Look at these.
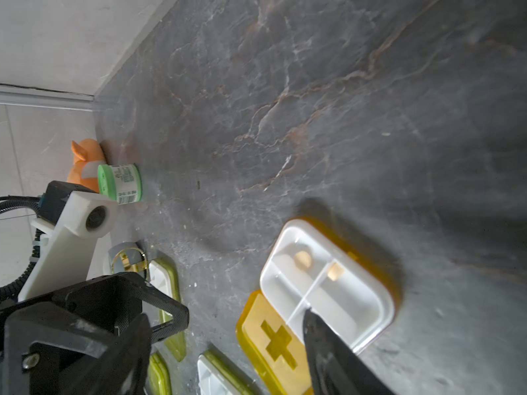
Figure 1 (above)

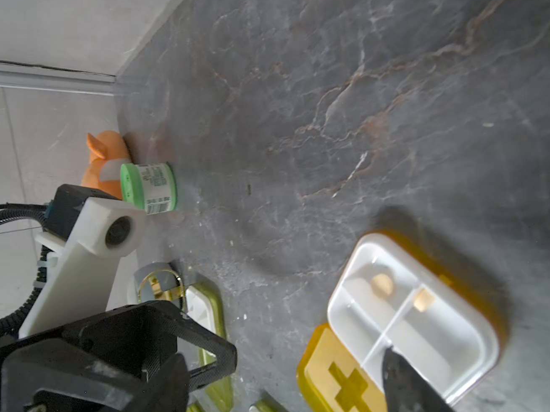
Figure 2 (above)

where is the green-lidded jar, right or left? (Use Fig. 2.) left
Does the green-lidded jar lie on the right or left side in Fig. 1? left
